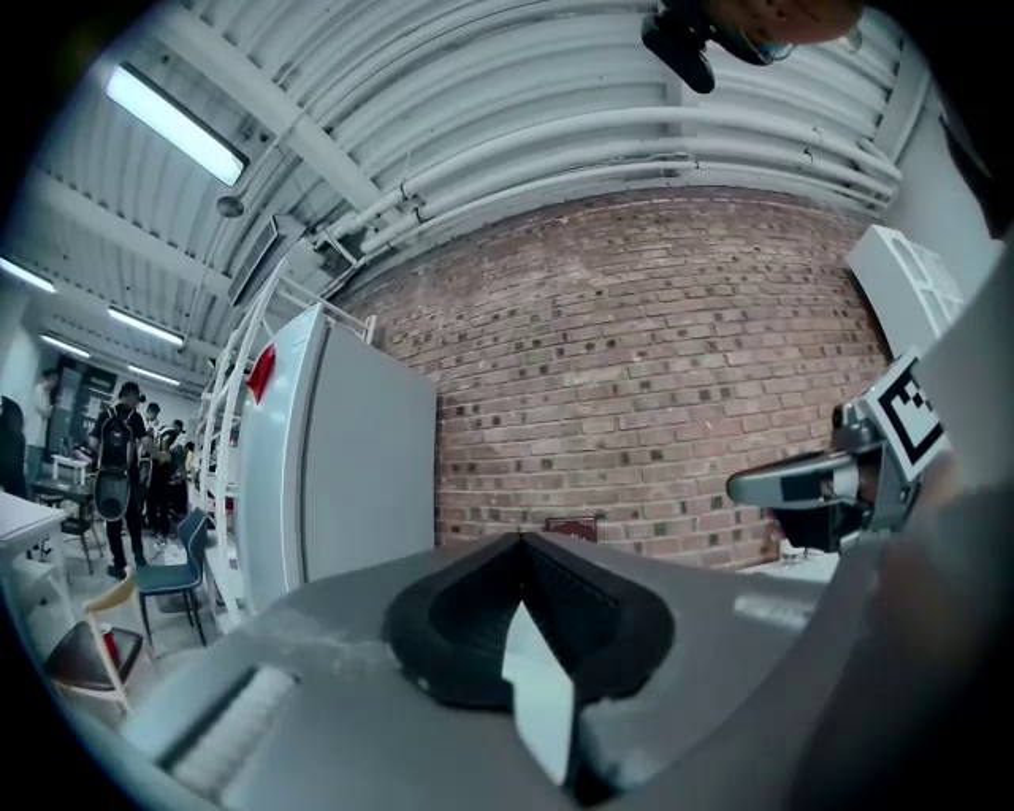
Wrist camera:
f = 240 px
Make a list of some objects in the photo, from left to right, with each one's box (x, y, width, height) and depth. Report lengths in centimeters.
- gray refrigerator: [234, 306, 203, 307], 51.5 cm
- wooden chair: [543, 513, 56, 30], 66.7 cm

